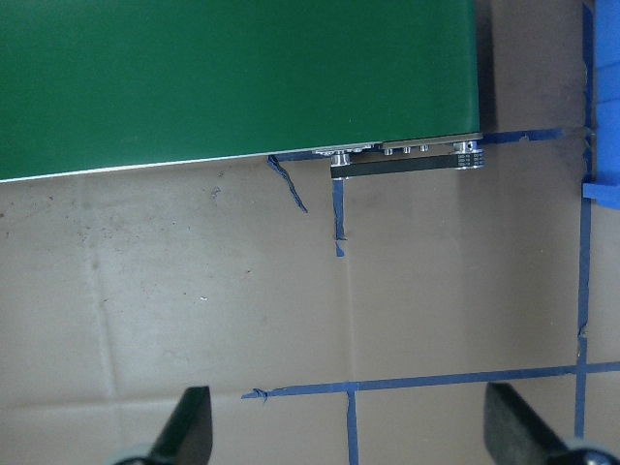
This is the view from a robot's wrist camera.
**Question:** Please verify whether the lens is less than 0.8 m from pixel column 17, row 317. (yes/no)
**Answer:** Yes.

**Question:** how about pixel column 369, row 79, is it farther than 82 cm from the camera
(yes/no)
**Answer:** No.

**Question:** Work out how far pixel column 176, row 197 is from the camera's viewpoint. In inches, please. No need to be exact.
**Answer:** About 17 in.

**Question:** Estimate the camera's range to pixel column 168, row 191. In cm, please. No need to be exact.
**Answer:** About 44 cm.

